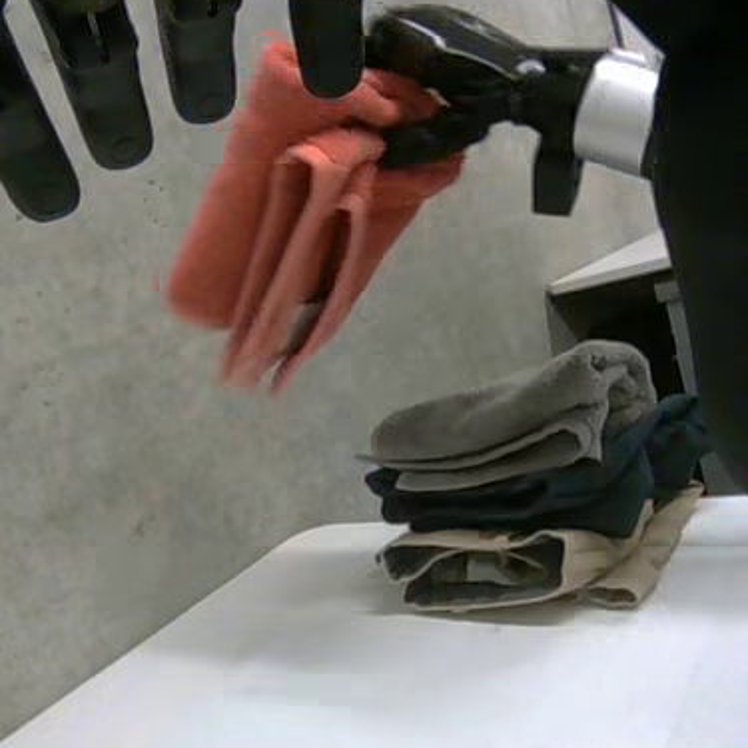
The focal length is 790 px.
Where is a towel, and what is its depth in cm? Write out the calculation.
Location: (455, 571)
Opposite edges: (405, 590), (676, 544)
Apparent span = √((676 − 405)² + (590 − 544)²) = 275 px
Actual span ≈ 22.4 cm
Distance from the camera = focal length × actual span / apparent span = 790 × 22.4 / 275 = 64.3 cm
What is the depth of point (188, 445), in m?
0.89
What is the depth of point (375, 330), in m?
1.22
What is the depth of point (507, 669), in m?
0.54
